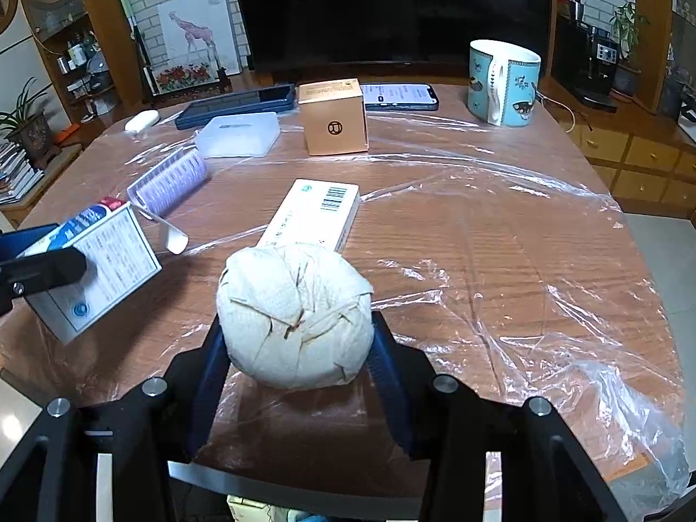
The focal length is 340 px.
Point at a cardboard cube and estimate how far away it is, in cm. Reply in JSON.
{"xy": [332, 116], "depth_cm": 27.9}
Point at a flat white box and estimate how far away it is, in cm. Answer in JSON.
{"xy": [316, 214], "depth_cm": 23.0}
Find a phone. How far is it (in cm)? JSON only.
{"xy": [400, 95], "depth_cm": 36.4}
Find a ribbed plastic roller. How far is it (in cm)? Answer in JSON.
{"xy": [170, 181], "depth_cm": 27.7}
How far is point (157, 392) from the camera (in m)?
0.073
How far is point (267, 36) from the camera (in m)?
1.132
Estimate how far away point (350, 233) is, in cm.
23.5
